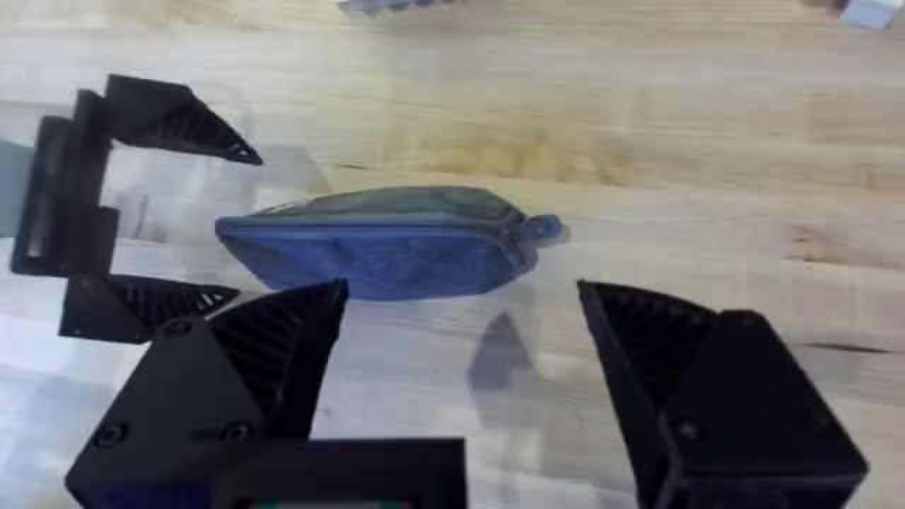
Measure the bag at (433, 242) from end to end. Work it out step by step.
Real size ≈ 24.9 cm
Opposite edges: (228, 249), (556, 238)
Size in the image = sqrt((556 - 228)^2 + (249 - 238)^2) = 328 px
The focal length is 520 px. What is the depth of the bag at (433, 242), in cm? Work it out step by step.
Distance from the camera = focal length * real size / size in the image = 520 * 24.9 / 328 = 39.5 cm
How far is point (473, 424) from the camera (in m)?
0.397
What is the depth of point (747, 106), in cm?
40.4
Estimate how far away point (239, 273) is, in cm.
47.1
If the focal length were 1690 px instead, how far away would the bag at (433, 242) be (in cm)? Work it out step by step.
Distance from the camera = focal length * real size / size in the image = 1690 * 24.9 / 328 = 128.3 cm
